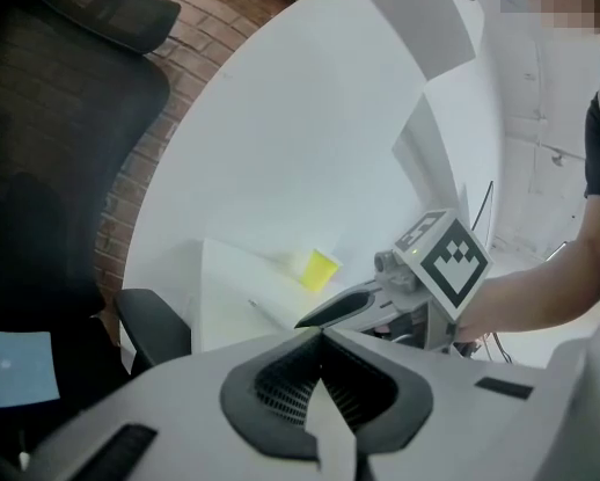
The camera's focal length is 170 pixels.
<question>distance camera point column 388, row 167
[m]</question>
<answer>0.665m</answer>
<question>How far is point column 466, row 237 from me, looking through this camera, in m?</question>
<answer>0.119m</answer>
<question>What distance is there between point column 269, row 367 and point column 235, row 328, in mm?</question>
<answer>129mm</answer>
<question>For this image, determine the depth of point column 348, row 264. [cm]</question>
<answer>77.3cm</answer>
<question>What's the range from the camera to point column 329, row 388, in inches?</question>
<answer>3.5in</answer>
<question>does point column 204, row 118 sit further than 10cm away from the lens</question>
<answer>Yes</answer>
